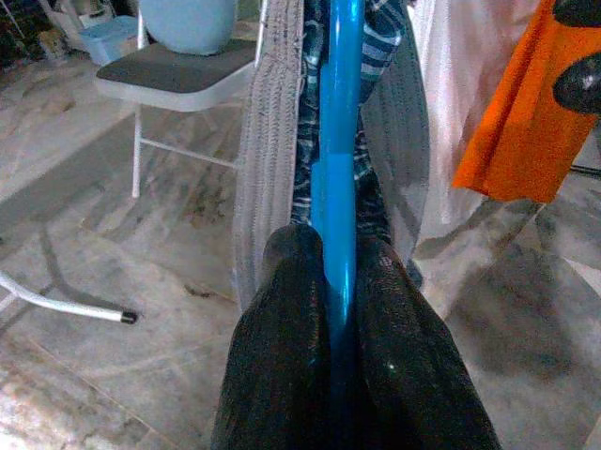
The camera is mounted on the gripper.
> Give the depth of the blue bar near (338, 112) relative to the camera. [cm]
approximately 8 centimeters
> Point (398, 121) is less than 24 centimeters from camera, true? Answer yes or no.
yes
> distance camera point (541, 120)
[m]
approximately 0.69 meters
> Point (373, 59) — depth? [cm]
approximately 11 centimeters
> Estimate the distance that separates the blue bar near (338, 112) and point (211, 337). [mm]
approximately 853 millimeters
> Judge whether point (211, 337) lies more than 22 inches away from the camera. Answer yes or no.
yes
